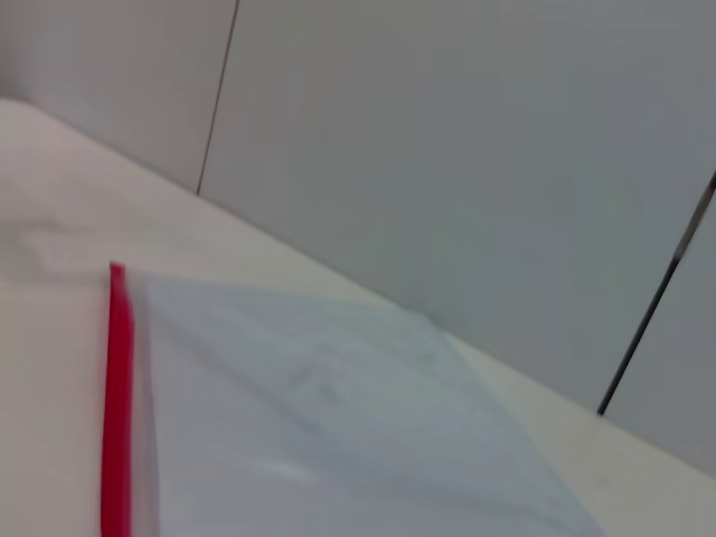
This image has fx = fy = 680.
- In this picture, how far from the camera is the spot at (262, 270)? Answer in mm.
= 516
- How far is the spot at (476, 396) to the bag @ (336, 424)? Answer in mm.
= 114
- Tell me the distance from the viewpoint to the bag @ (336, 424). Answer in mm.
= 348
- Is the spot at (552, 330) or the spot at (74, 424) the nearer one?
= spot at (74, 424)
- How far off is the spot at (262, 270) from the spot at (67, 102)? Answer in mm.
= 374
- From where the camera sits, does the spot at (650, 518) lie nearer than the spot at (67, 102)? Yes or no?
= yes
- Distance, the spot at (650, 518) to the spot at (552, 330)? Answer in mm.
= 142
- The spot at (453, 105) is how far from the camera? Answer in mm.
= 485
